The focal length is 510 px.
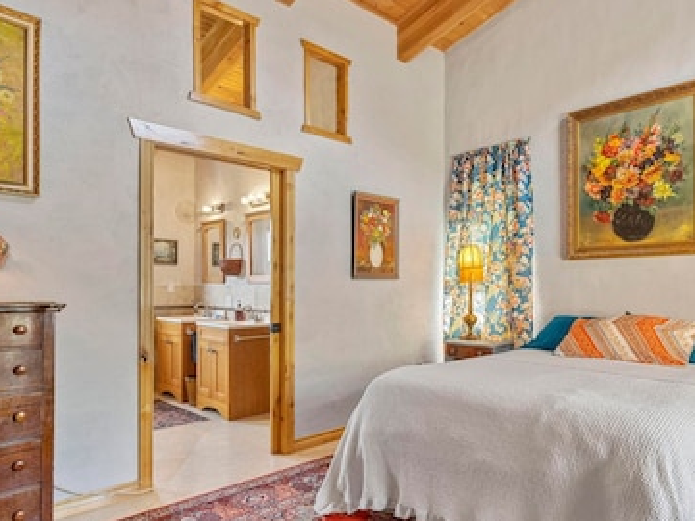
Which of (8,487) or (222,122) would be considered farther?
(222,122)

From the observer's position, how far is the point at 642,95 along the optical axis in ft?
11.4

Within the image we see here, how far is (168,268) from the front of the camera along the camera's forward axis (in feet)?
21.2

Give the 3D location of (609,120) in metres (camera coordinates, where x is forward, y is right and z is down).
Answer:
(3.65, 1.95, -1.03)

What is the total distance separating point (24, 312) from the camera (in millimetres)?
2259

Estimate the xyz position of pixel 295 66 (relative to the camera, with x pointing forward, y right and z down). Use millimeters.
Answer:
(3958, -349, -1415)

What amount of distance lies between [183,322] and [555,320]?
370cm

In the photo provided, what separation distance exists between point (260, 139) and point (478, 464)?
2636 millimetres

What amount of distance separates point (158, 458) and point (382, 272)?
7.12 ft

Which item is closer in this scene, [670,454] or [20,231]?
[670,454]

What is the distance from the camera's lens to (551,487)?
5.66 ft

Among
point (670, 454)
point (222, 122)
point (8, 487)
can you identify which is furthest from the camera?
point (222, 122)

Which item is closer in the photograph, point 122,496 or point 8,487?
point 8,487

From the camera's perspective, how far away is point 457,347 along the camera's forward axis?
4.15 metres

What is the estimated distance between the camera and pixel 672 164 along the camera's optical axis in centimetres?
327

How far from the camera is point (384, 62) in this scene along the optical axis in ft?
15.0

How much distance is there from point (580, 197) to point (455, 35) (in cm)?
205

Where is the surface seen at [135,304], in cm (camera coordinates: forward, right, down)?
(308, -119, 27)

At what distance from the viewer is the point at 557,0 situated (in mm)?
4108

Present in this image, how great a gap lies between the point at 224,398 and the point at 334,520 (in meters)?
2.43

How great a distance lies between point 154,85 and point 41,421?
198 centimetres

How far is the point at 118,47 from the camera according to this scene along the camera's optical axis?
3.15 metres

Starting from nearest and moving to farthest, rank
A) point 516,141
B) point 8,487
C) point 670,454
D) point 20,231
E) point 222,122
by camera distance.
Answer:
point 670,454 → point 8,487 → point 20,231 → point 222,122 → point 516,141
